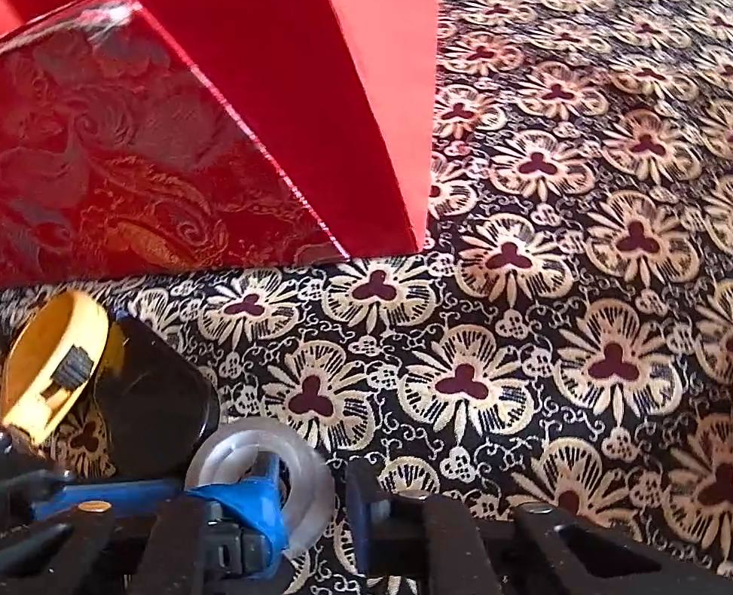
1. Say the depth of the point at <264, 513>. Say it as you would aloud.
ten centimetres
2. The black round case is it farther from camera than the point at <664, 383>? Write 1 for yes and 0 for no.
1
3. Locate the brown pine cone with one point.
brown pine cone not found
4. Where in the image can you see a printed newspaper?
not found
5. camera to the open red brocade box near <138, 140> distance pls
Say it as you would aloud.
sixteen centimetres
